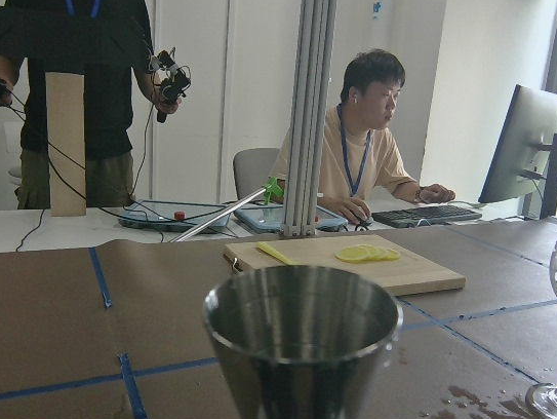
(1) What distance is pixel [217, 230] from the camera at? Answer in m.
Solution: 1.291 meters
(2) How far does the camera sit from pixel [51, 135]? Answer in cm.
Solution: 127.6 centimeters
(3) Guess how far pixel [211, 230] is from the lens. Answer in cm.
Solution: 127.1 centimeters
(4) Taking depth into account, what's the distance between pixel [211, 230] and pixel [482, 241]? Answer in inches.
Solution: 25.9 inches
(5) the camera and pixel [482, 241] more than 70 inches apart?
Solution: Nope
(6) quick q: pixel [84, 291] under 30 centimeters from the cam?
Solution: Nope
